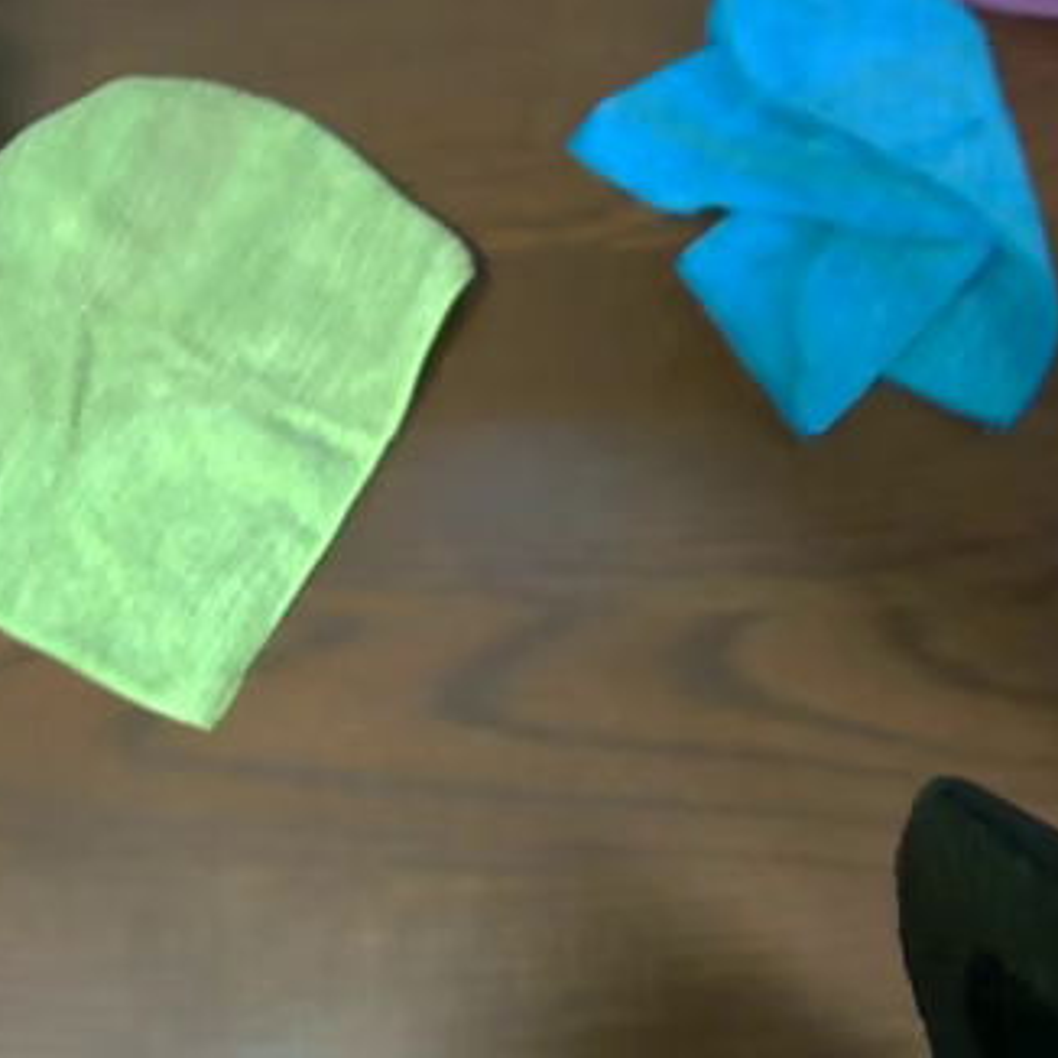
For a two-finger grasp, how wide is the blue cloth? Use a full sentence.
Edge to edge, the blue cloth spans 16.9 centimetres.

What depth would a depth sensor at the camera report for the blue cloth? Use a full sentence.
From the viewpoint of this photo, the blue cloth is 47.5 centimetres away.

